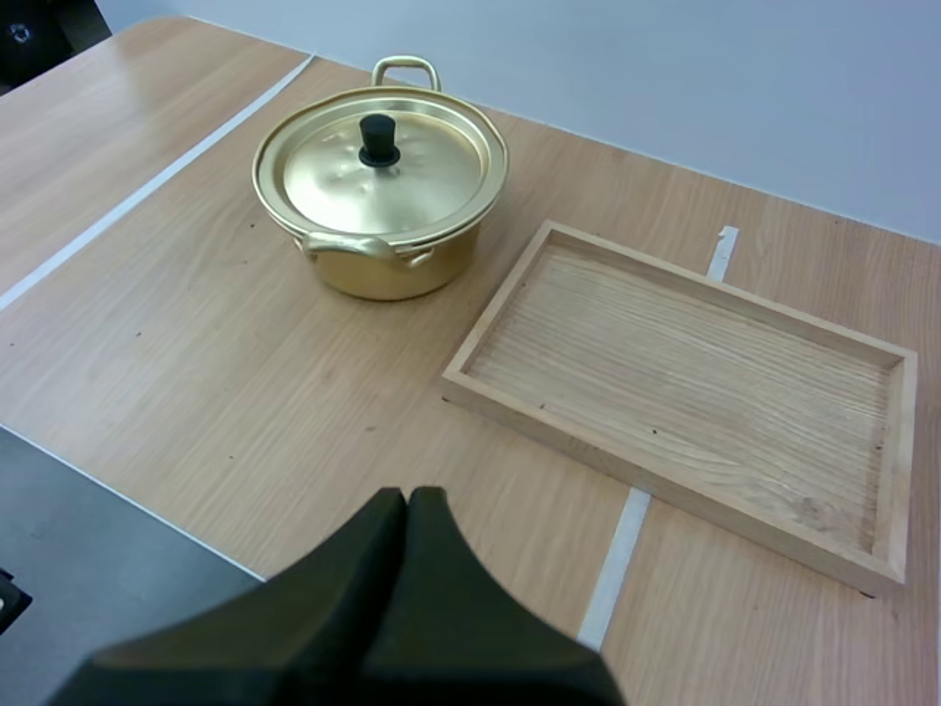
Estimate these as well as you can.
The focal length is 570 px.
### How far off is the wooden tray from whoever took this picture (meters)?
about 0.352m

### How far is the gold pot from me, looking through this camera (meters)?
about 0.369m

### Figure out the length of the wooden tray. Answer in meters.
about 0.261m

